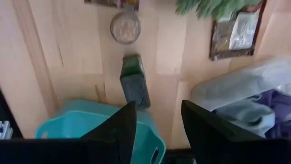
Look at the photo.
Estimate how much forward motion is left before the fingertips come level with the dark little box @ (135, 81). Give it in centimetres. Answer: 8.1
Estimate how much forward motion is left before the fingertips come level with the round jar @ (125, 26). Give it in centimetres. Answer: 9.5
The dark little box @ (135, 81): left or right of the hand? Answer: left
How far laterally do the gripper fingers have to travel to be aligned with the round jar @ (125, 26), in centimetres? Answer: left 3.4
